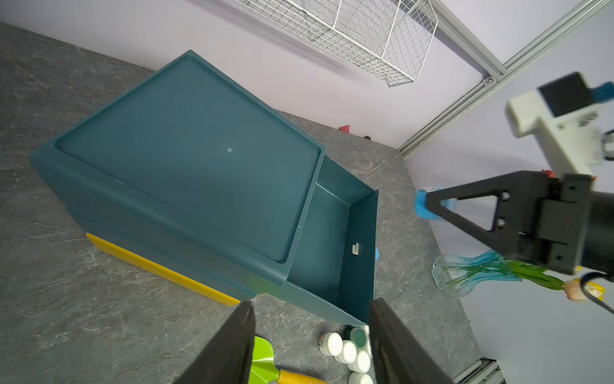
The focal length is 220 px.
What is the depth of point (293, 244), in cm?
21.8
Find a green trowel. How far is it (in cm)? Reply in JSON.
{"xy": [261, 368], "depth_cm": 33.7}
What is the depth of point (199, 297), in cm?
34.2
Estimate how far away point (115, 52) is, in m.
0.457
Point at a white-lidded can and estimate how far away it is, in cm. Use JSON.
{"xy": [329, 341], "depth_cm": 38.6}
